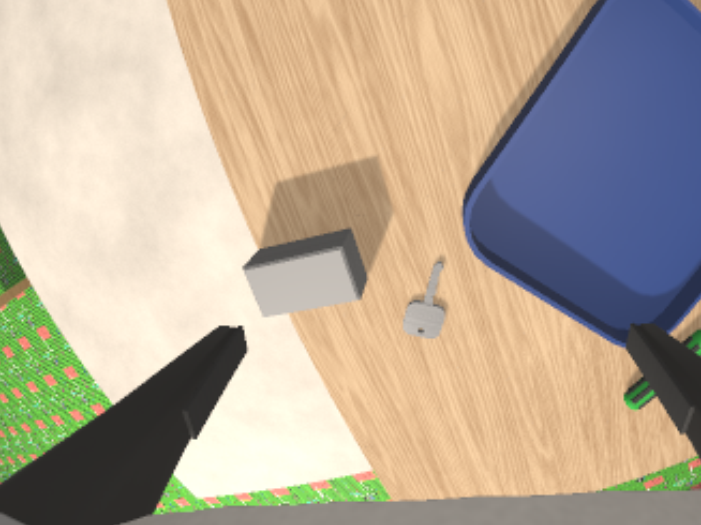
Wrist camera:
[request] I want to know how far the spot at pixel (185,324) is from the camera. (Unit: inches) Leave out the unit.
[reply] 13.0
[request] I'm trying to figure out how much farther back the key located at (425,311) is than the tray located at (633,166). Any idea in inches? Leave out the unit.
[reply] 2.4
[request] is the block located at (307,273) further away than 16 inches from cam
True or false?
[reply] false
[request] What depth does the camera see the spot at pixel (277,412) at in inches? Leave out the unit.
[reply] 13.8
[request] From where this photo was taken, how far away is the spot at pixel (292,414) in inches? Leave out the unit.
[reply] 13.7
[request] Of the spot at pixel (511,425) and the spot at pixel (644,196), which is a longer way from the camera?
[reply] spot at pixel (511,425)
[request] Camera distance of the spot at pixel (31,219) in inches? Leave out the unit.
[reply] 12.8
